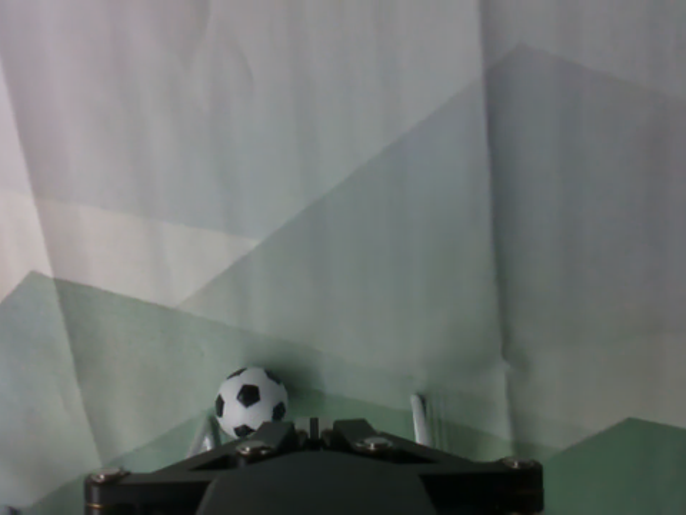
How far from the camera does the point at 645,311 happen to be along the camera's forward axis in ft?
1.050

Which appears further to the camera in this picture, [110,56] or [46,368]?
[46,368]

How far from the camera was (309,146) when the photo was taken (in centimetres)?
30.1

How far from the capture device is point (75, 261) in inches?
12.39

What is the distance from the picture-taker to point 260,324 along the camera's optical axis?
0.322 meters

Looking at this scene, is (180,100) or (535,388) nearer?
(180,100)

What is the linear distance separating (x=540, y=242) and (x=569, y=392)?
3.14 inches

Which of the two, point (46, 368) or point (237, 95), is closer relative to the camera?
point (237, 95)

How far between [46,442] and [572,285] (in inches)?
11.06

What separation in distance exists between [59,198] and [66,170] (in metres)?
0.014

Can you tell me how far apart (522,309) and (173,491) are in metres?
0.238

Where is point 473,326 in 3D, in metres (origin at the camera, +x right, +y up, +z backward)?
(0.065, -0.034, -0.322)

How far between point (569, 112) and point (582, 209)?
0.150 feet

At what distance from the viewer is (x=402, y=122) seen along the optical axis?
0.978 feet

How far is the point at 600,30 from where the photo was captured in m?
0.288

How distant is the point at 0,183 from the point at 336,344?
18.0 centimetres

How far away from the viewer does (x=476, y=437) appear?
1.103ft

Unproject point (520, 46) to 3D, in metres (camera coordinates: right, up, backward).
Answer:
(0.079, 0.094, -0.290)

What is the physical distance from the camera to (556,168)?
0.995ft

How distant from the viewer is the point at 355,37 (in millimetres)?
289

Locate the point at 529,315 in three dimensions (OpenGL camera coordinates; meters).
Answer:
(0.092, -0.028, -0.321)
